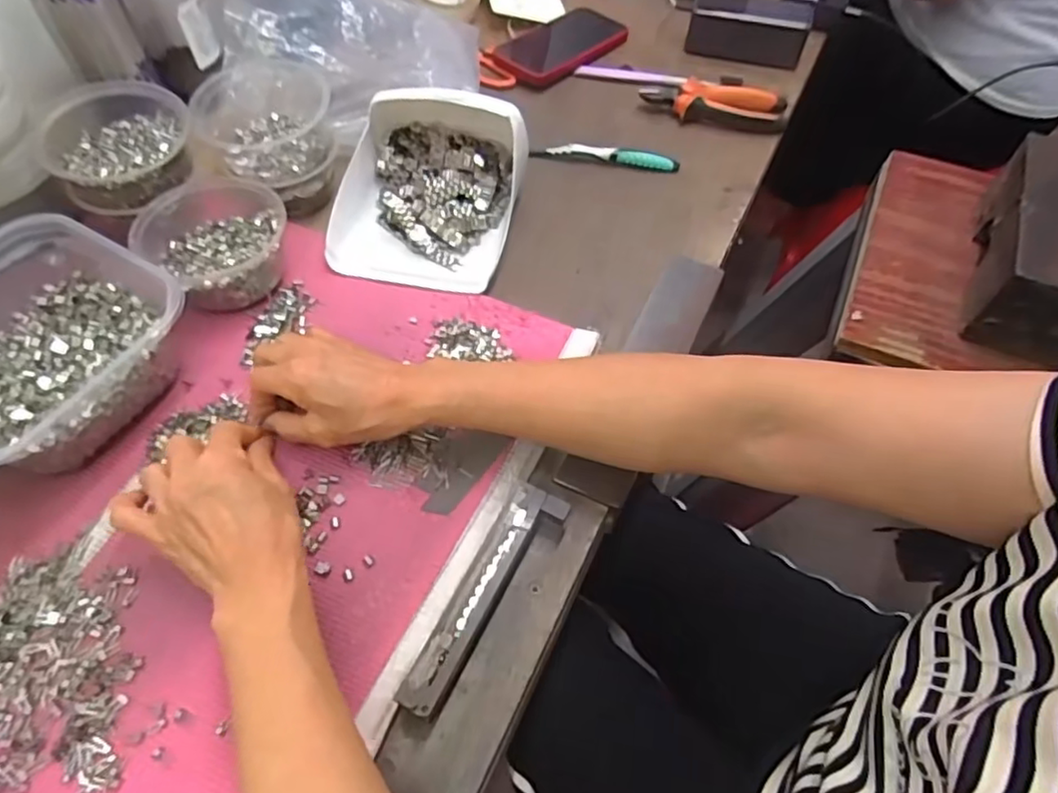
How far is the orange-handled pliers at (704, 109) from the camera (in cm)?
67.8
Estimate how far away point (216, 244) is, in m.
0.502
